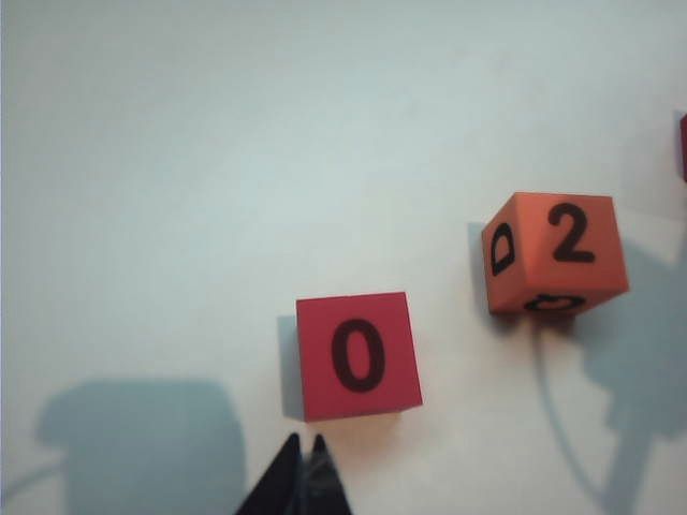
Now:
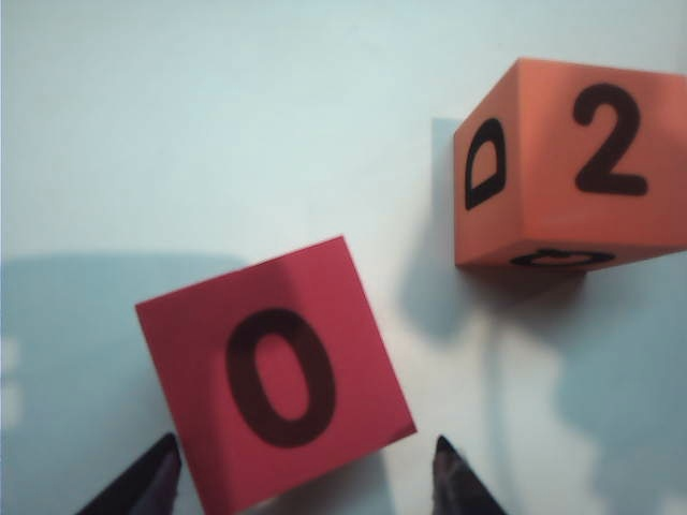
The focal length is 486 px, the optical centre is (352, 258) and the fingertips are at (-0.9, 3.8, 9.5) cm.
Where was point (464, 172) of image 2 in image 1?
[490, 253]
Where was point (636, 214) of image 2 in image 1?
[590, 272]
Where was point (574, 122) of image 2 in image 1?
[550, 224]
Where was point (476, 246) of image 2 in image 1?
[500, 296]
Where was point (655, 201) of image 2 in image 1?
[600, 265]
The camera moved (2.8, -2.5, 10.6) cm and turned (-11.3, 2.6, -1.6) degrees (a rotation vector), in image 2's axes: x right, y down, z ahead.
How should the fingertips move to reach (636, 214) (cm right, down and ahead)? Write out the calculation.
In image 1: (590, 272)
Lens distortion: small
Without the rotation = (590, 272) rotated by (11.3, -2.6, 1.6) degrees = (567, 182)
Disparity in x = 567 - 636 = -69 px
Pixels from centre = 567 - 352 = 215 px
Depth = (focal length × move right - pixels from centre × move ahead) / disparity = (486 × 2.8 - 215 × 10.6) / (-69) = (1360.8 - 2279) / (-69) = -918.2 / (-69) = 13.3 cm
Right of the camera = (x - centre x) × depth / focal length = (636 - 352) × 13.3 / 486 = 7.8 cm
Down from the camera = (y - centre y) × depth / focal length = (214 - 258) × 13.3 / 486 = -1.2 cm
From the fingertips = (right, down, depth) - fingertips = (7.8, -1.2, 13.3) - (-0.9, 3.8, 9.5) = (8.7, -5.0, 3.8) cm
Between the fingers? no
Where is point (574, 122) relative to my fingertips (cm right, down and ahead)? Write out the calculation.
In image 1: (550, 224)
Lens distortion: small
Without the rotation = (550, 224) rotated by (11.3, -2.6, 1.6) degrees = (533, 132)
Disparity in x = 533 - 574 = -41 px
Pixels from centre = 533 - 352 = 181 px
Depth = (focal length × move right - pixels from centre × move ahead) / disparity = (486 × 2.8 - 181 × 10.6) / (-41) = (1360.8 - 1918.6) / (-41) = -557.8 / (-41) = 13.6 cm
Right of the camera = (x - centre x) × depth / focal length = (574 - 352) × 13.6 / 486 = 6.2 cm
Down from the camera = (y - centre y) × depth / focal length = (122 - 258) × 13.6 / 486 = -3.8 cm
From the fingertips = (right, down, depth) - fingertips = (6.2, -3.8, 13.6) - (-0.9, 3.8, 9.5) = (7.1, -7.6, 4.1) cm
Between the fingers? no
